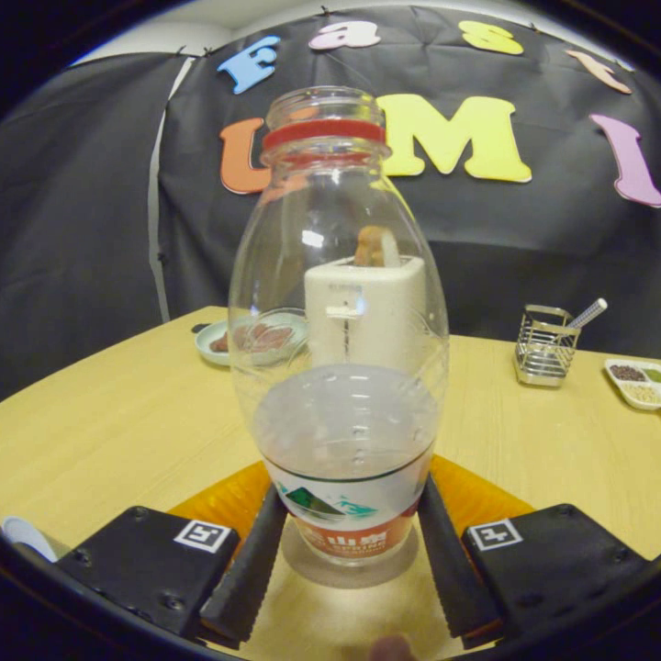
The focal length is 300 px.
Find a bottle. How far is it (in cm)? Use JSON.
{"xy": [335, 299], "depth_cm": 7.0}
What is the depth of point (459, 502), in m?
0.094
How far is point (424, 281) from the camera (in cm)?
7.8
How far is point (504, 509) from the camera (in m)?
0.083
